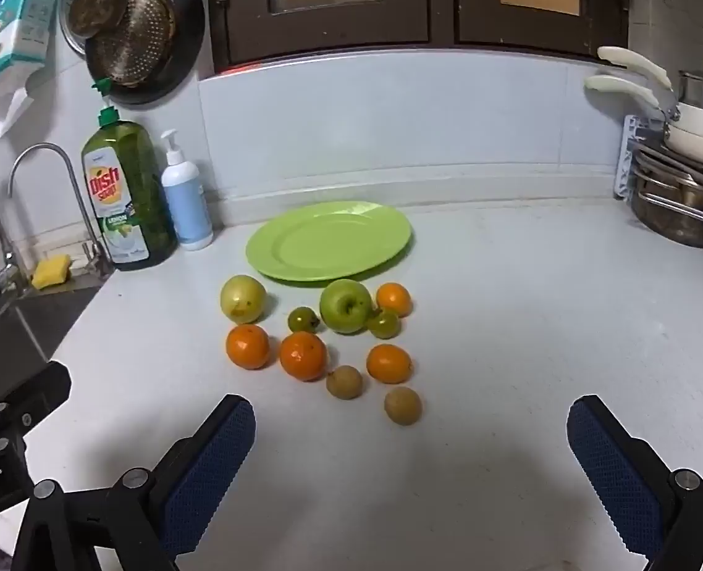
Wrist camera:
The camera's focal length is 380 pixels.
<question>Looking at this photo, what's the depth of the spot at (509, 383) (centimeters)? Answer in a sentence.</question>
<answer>That's 28.3 centimetres.</answer>
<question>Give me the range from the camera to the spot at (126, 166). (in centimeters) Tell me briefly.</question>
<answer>Maybe 45.0 centimetres.</answer>
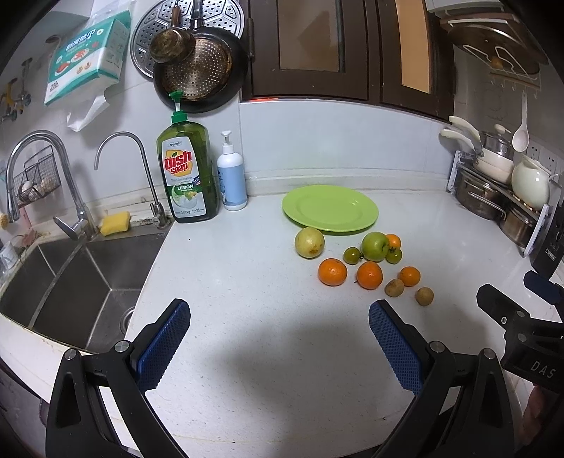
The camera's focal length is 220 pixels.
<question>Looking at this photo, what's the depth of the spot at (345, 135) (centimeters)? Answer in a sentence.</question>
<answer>That's 50.9 centimetres.</answer>
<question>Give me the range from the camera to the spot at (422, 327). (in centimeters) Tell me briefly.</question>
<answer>Maybe 22.9 centimetres.</answer>
